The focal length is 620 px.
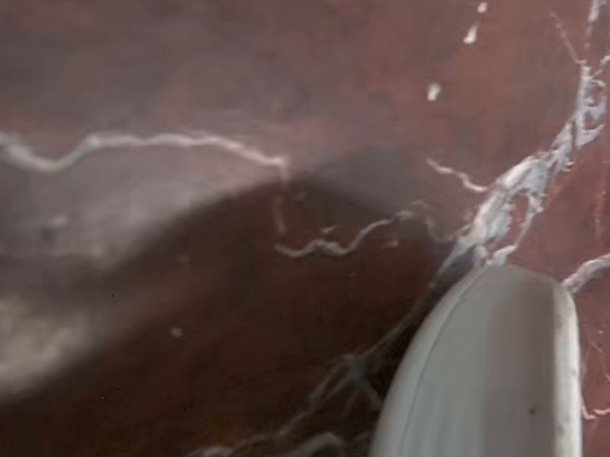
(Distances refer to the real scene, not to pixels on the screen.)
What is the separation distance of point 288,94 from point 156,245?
28 mm

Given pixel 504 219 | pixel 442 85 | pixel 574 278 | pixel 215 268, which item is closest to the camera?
pixel 215 268

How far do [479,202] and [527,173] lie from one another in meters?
0.02

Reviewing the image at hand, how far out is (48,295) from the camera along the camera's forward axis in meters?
0.09

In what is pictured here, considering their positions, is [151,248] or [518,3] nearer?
[151,248]

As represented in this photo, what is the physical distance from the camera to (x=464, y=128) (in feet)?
0.42

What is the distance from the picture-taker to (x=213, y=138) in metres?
0.09

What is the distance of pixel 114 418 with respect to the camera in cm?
9.4

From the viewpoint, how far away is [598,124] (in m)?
0.17

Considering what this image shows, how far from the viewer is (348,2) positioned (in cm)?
10.1

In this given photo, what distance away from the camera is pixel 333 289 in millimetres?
115

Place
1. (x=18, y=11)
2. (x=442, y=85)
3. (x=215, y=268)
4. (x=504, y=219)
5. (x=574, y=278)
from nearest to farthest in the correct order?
(x=18, y=11), (x=215, y=268), (x=442, y=85), (x=504, y=219), (x=574, y=278)

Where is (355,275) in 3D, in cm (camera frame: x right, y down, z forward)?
(1.0, 0.8, 11.7)

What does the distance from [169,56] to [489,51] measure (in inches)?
2.85

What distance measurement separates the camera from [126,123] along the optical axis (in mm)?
85

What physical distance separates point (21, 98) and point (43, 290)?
21mm

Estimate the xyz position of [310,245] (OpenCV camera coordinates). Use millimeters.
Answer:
(2, 2, 109)

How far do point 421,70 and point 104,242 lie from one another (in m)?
0.06

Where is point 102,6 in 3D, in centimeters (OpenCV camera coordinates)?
(-2.3, -2.5, 8.0)

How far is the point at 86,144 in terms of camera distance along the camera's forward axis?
0.271ft

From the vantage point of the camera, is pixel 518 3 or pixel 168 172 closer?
pixel 168 172

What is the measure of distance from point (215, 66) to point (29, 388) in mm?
44
